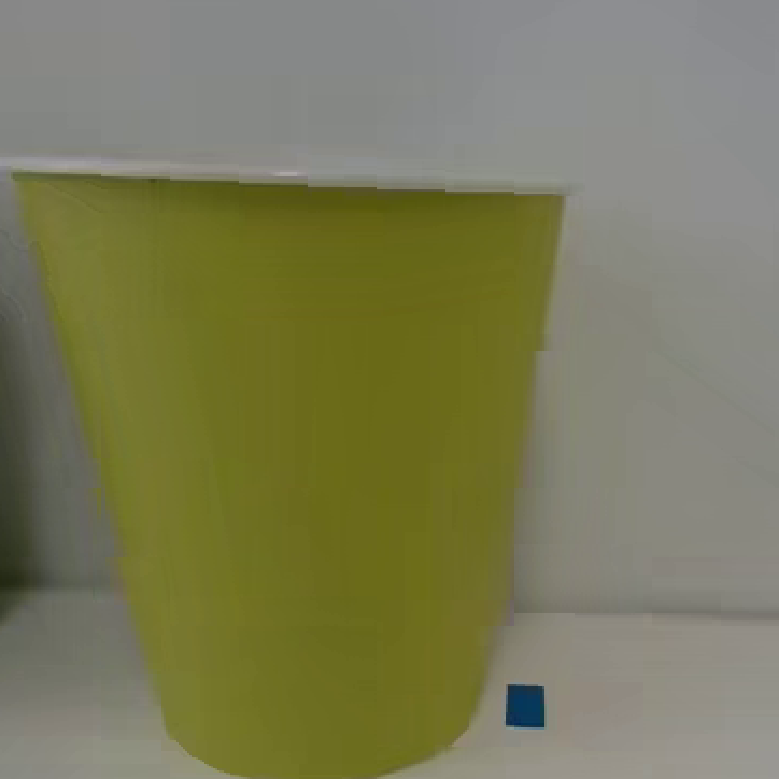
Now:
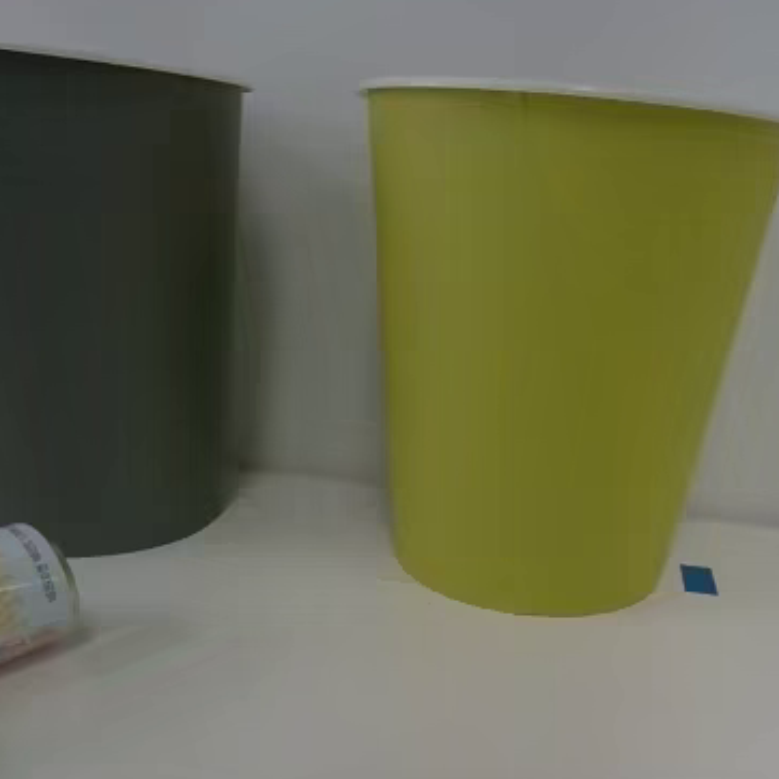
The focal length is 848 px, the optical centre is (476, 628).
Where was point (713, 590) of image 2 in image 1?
[541, 720]
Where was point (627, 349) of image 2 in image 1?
[364, 480]
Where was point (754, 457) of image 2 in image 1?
[599, 538]
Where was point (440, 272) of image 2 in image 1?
[118, 397]
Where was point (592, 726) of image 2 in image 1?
out of view
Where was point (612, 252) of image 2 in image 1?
[318, 369]
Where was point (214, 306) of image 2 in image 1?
out of view
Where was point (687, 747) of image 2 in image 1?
out of view
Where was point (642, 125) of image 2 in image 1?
[321, 214]
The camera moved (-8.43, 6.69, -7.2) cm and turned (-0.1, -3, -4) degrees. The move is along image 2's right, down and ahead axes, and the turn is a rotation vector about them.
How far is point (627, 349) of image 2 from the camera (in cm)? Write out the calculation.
In image 1: (364, 480)
Lens distortion: small
Without the rotation = (364, 480) rotated by (0.1, 3, 4) degrees = (419, 473)
Shift in x = 419 − 627 = -208 px
Pixels from centre = 419 − 476 = -57 px
Depth = (focal length × move right − pixels from centre × move ahead) ÷ shift = (848 × (-8.43) − (-57) × (-7.2)) ÷ (-208) = (-7148.64 − 410.4) ÷ (-208) = -7559.04 ÷ (-208) = 36.3 cm
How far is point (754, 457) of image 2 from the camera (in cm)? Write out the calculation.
In image 1: (599, 538)
Lens distortion: small
Without the rotation = (599, 538) rotated by (0.1, 3, 4) degrees = (651, 546)
Shift in x = 651 − 754 = -103 px
Pixels from centre = 651 − 476 = 175 px
Depth = (focal length × move right − pixels from centre × move ahead) ÷ shift = (848 × (-8.43) − 175 × (-7.2)) ÷ (-103) = (-7148.64 − (-1260)) ÷ (-103) = -5888.64 ÷ (-103) = 57.2 cm
